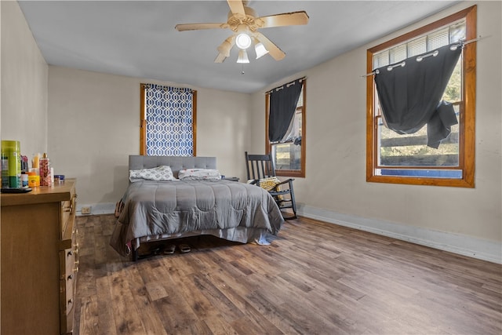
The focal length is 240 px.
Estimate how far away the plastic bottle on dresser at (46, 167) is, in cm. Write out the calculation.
Opposite edges: (45, 153), (46, 186)
Actual size ≈ 20.1 cm
Size in the image = sqrt((46 - 45)^2 + (186 - 153)^2) = 33 px
Distance = focal length * actual size / size in the image = 240 * 20.1 / 33 = 146.2 cm
